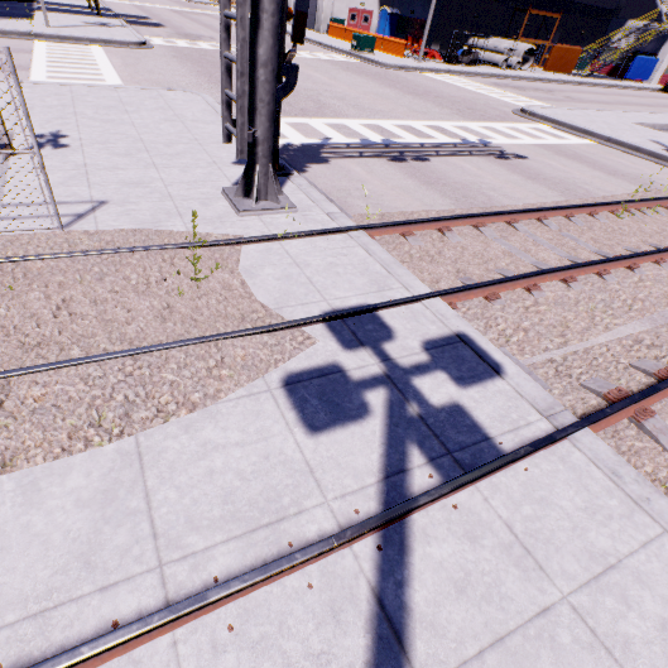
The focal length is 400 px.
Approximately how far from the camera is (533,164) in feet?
44.4

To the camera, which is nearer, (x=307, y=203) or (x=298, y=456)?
(x=298, y=456)

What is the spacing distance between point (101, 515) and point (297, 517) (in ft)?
4.60

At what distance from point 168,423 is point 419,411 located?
2369 millimetres

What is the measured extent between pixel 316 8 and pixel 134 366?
51823 mm

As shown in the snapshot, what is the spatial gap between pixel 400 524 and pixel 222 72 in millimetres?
6697

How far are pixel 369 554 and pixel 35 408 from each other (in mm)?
2937

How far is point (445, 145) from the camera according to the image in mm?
13904

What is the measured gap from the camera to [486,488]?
11.3 feet

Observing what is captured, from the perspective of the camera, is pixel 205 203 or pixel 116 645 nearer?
pixel 116 645

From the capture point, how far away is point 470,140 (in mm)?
15002

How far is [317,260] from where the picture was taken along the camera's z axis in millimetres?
6066

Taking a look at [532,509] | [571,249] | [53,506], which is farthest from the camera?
[571,249]

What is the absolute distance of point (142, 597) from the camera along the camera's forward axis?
7.80 ft

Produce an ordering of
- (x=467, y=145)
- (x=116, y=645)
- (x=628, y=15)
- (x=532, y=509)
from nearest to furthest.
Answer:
(x=116, y=645) < (x=532, y=509) < (x=467, y=145) < (x=628, y=15)

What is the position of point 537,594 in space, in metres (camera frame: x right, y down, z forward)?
(1.41, 1.83, 2.84)

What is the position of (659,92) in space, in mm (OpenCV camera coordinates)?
(31435, -23283, 42709)

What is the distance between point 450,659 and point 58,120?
1234 centimetres

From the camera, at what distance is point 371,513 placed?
3.09 metres

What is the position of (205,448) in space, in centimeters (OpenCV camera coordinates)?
(-109, 97, 328)

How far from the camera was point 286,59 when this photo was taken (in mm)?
7571

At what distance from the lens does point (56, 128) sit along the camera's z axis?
9.01 m

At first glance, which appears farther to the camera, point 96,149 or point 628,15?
point 628,15
